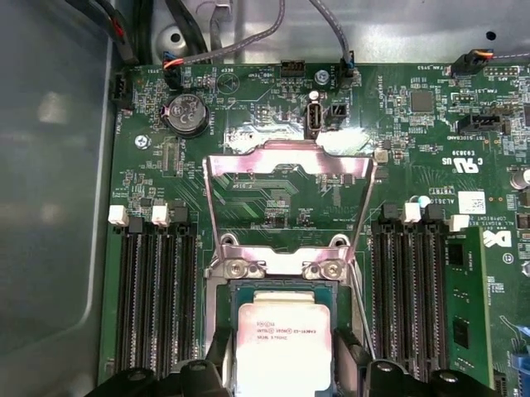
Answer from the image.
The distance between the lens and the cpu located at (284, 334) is 15 cm.
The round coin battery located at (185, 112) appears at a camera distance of 17 cm.
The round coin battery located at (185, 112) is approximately 2 cm in width.
